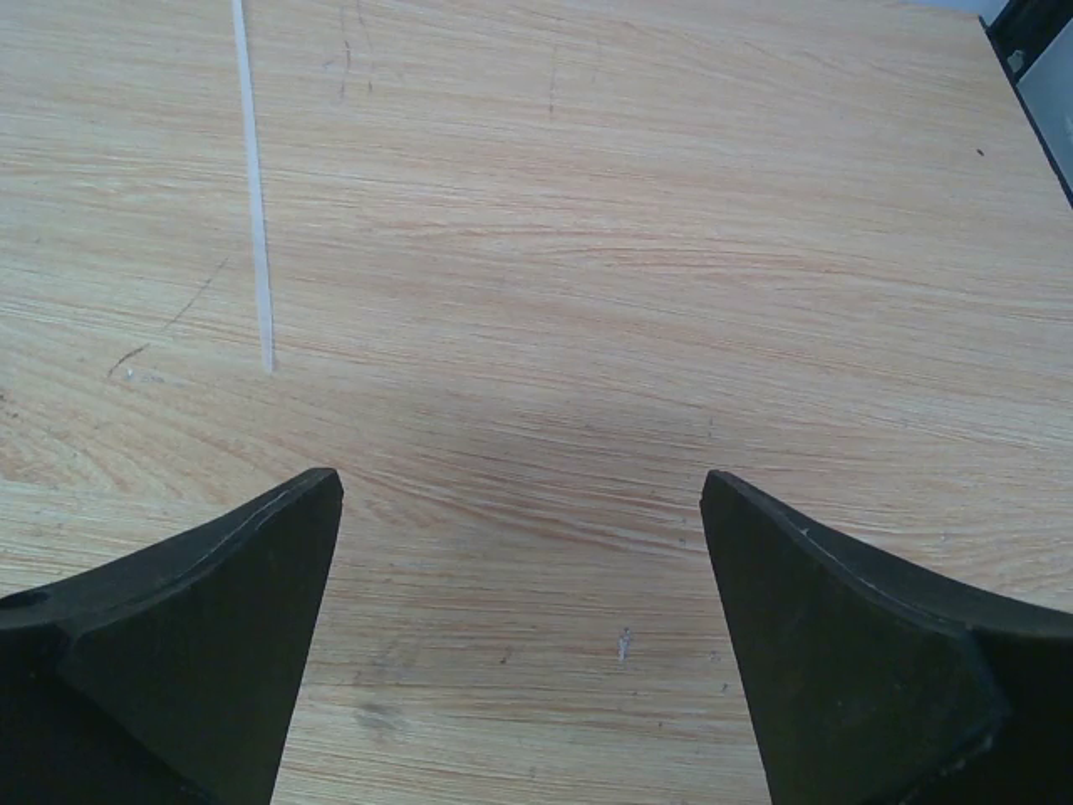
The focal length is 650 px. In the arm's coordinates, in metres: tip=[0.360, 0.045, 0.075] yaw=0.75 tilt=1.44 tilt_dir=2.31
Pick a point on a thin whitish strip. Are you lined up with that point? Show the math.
Thin whitish strip: pixel (262, 284)
Going straight down, the gripper lands at: (483, 566)
Error right in the image ≈ -0.088 m
Error up in the image ≈ 0.107 m
Image right, in the arm's axes = (cos(yaw), sin(yaw)) = (cos(0.75), sin(0.75)) = (0.732, 0.682)
Image up, in the arm's axes = (-sin(yaw), cos(yaw)) = (-0.682, 0.732)
Move = error right * image right + error up * image up = -0.088 * (0.732, 0.682) + 0.107 * (-0.682, 0.732) = (-0.137, 0.018) m
Target = tip + move = (0.360, 0.045) + (-0.137, 0.018) = (0.223, 0.063) m
Distance to move = sqrt((-0.137)^2 + 0.018^2) = 0.138 m
Lined up (within 0.02 m)? 0.138 >= 0.02, so no
